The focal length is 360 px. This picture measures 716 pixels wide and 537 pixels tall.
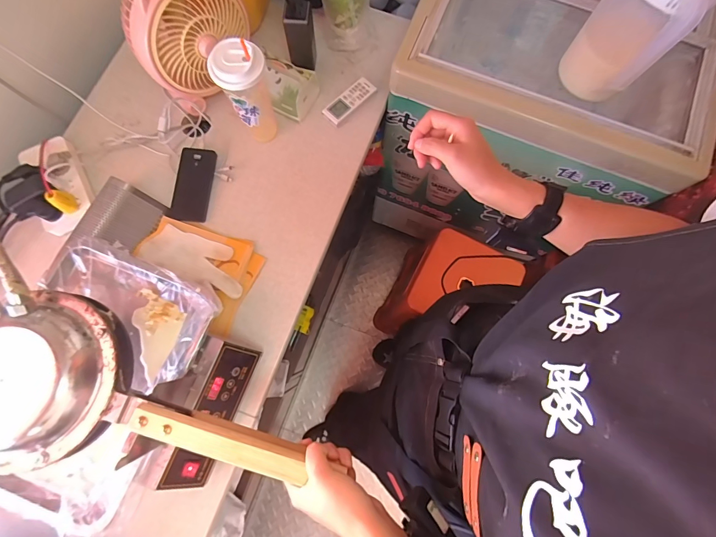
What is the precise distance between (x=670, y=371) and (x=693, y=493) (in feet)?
0.178

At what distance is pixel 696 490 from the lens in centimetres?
15.8

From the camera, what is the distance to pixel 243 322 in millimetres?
651

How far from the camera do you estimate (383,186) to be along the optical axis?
3.725 feet

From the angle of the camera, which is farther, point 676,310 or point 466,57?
point 466,57

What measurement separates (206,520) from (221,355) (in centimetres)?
28.8

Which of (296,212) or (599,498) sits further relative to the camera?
(296,212)

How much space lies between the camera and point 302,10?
0.660m

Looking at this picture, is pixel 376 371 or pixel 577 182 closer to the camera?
pixel 577 182

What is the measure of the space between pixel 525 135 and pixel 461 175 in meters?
0.360

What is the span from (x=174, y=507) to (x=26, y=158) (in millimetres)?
687

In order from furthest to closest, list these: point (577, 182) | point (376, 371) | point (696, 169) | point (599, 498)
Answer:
point (376, 371), point (577, 182), point (696, 169), point (599, 498)

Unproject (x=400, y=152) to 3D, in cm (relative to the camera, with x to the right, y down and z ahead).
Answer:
(11.0, -29.8, 91.2)

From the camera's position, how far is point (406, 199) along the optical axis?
115.3 centimetres

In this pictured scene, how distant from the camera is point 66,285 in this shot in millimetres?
547

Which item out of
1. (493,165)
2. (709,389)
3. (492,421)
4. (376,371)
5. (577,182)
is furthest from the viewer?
(376,371)

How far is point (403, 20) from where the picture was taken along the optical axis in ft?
2.724

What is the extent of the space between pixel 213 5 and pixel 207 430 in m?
0.668

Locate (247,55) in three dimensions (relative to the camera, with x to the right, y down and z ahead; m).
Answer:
(-0.170, -0.329, 0.547)

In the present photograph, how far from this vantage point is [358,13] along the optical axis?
715 mm

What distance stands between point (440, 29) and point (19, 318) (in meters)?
0.803

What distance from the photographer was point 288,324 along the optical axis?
0.663 m

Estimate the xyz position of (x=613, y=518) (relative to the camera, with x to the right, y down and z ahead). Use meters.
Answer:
(0.132, 0.129, 0.187)
